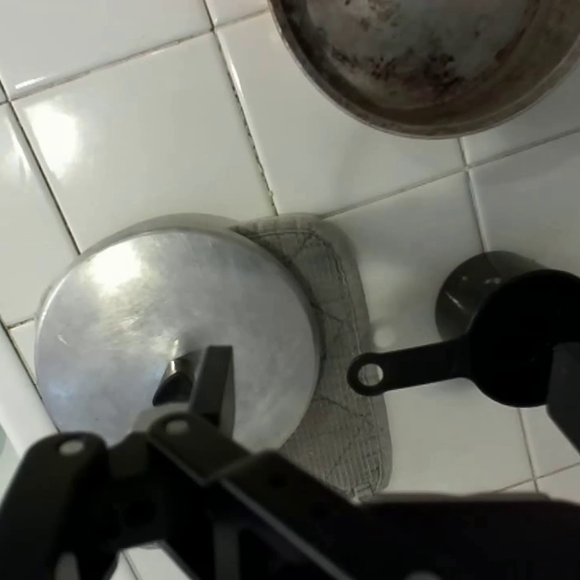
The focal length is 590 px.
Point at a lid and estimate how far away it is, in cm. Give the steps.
Pixel: (171, 291)
Edges: (36, 331), (318, 342)
Span in the image = √((318 − 36)² + (342 − 331)²) = 282 px
Actual span ≈ 14.7 cm
Distance from the camera = focal length × actual span ÷ span in the image = 590 × 14.7 ÷ 282 = 30.8 cm
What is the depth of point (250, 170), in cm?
32.2
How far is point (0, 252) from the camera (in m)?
0.322
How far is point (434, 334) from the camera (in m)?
0.361
